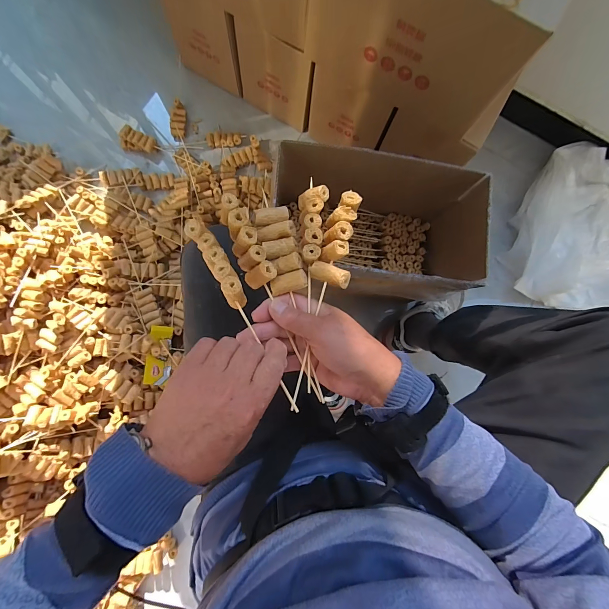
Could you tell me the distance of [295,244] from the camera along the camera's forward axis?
323 mm

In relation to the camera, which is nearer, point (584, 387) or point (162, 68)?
point (584, 387)

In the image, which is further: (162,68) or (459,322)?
(162,68)

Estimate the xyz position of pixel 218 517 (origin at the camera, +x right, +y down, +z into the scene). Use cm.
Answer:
(-9.6, 24.0, 34.8)

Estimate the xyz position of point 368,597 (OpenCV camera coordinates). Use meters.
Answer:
(0.042, 0.189, 0.199)

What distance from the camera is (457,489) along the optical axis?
27.8cm

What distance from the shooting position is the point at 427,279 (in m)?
0.51

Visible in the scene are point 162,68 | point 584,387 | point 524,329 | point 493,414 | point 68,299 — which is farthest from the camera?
point 162,68

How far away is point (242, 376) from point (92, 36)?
118.5 cm

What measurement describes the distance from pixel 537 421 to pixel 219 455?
1.224 feet

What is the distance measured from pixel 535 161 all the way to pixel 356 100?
0.58 m

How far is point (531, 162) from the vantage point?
88.2cm

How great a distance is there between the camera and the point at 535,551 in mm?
252

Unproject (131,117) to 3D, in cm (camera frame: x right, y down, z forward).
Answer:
(-48.3, -52.1, 86.1)

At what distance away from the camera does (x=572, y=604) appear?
0.22m

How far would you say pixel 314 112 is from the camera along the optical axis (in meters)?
0.78

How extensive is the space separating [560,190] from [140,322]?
1.10 metres

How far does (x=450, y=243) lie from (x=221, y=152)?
634mm

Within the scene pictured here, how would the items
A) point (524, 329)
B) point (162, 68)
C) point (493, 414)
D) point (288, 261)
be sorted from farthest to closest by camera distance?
point (162, 68), point (524, 329), point (493, 414), point (288, 261)

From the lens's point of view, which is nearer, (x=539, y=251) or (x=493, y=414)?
(x=493, y=414)

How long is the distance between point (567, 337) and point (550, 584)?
277 millimetres

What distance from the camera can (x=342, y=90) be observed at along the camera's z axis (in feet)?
2.19

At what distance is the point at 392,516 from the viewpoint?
0.26 meters
